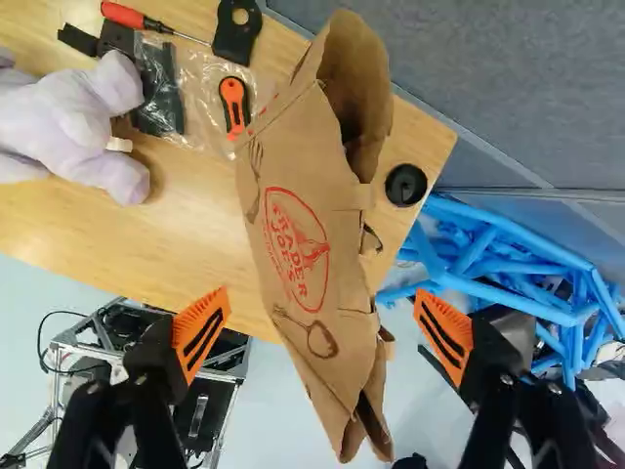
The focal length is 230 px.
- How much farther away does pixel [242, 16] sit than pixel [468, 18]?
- Pixel [242, 16] is 4.3 inches farther back.
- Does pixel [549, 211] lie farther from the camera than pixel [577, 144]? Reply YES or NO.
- YES.
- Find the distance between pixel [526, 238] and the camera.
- Roughly 44.5 inches.
